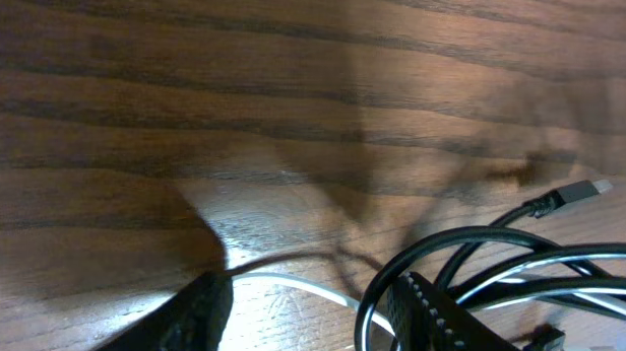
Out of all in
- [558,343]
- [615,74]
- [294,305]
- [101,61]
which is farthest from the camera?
[558,343]

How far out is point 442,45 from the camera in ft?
0.335

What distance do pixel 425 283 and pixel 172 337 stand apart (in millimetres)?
60

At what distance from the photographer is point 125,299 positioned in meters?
0.090

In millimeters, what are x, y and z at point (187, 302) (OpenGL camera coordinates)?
(-28, -29, -74)

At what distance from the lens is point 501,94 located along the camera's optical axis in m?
0.119

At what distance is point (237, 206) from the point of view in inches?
3.70

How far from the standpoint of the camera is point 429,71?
0.340ft

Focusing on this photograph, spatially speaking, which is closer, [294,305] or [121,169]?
[121,169]

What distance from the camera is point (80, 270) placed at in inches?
3.27

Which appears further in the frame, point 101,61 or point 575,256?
point 575,256

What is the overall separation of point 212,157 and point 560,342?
226 mm

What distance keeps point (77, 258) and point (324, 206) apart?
0.068m

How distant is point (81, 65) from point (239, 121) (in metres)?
0.036

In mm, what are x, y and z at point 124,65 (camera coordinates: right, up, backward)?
(-42, 24, -72)

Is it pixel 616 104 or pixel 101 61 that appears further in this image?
pixel 616 104

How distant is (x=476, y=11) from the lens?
10.3 centimetres

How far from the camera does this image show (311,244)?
109mm

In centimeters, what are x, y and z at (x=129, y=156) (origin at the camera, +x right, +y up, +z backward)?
(-4.4, 0.5, -7.9)

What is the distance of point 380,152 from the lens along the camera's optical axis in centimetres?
10.7

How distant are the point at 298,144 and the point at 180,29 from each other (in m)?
0.041

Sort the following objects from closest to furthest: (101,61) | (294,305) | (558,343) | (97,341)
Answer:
(101,61)
(97,341)
(294,305)
(558,343)

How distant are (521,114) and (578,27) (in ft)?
0.122
